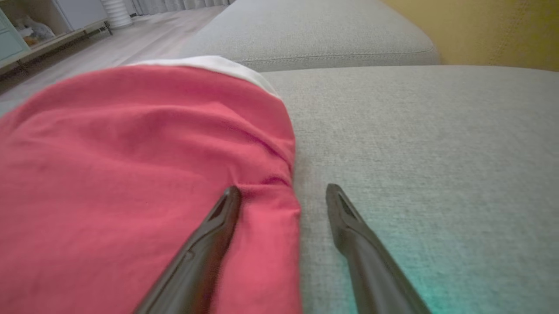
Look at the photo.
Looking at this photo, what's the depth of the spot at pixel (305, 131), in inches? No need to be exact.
6in
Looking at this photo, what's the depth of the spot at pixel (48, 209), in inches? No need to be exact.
3in
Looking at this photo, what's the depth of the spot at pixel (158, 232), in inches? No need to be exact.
3in
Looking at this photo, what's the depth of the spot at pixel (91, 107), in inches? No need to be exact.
4in
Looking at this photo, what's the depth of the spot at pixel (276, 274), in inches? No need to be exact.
3in
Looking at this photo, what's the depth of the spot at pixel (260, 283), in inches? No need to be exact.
3in
